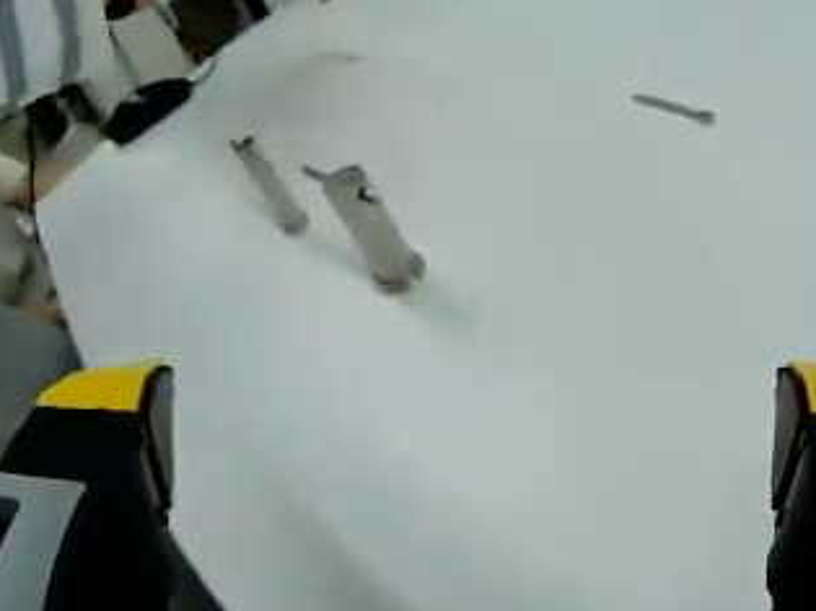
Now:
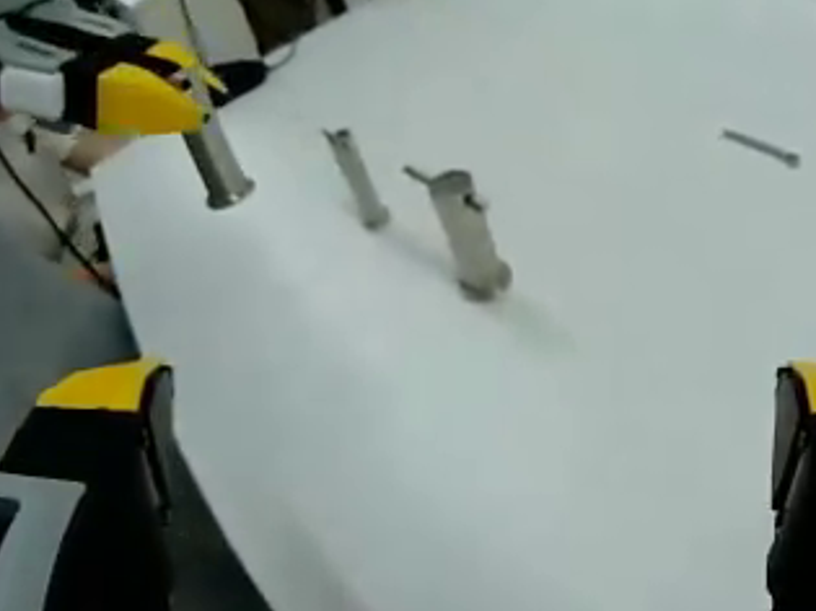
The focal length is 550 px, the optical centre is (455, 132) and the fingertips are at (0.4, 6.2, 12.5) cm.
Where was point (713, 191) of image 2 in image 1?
[625, 160]
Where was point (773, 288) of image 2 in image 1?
[694, 256]
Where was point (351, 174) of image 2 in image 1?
[262, 181]
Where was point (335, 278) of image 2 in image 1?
[262, 285]
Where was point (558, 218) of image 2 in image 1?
[468, 202]
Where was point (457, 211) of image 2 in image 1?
[354, 205]
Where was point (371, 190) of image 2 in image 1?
[287, 195]
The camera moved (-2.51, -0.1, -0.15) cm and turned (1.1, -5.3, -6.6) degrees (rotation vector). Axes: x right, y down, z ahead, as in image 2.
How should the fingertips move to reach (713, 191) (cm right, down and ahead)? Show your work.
Same point in image 1: (625, 160)
Lens distortion: too large to triangulate
Estimated depth ≈ 27.0 cm
Right of the camera ≈ 13.7 cm
Down from the camera ≈ 3.2 cm
Offset = (right, down, depth) - fingertips = (13.7, 3.2, 27.0) - (0.4, 6.2, 12.5) = (13.3, -3.0, 14.5) cm
Would the fingertips close on that exact spot? no
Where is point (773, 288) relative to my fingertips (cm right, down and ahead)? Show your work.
Same point in image 1: (694, 256)
Lens distortion: too large to triangulate
Estimated depth ≈ 20.8 cm
Right of the camera ≈ 14.1 cm
Down from the camera ≈ 6.9 cm
Offset = (right, down, depth) - fingertips = (14.1, 6.9, 20.8) - (0.4, 6.2, 12.5) = (13.7, 0.7, 8.3) cm
Would the fingertips close on that exact spot? no
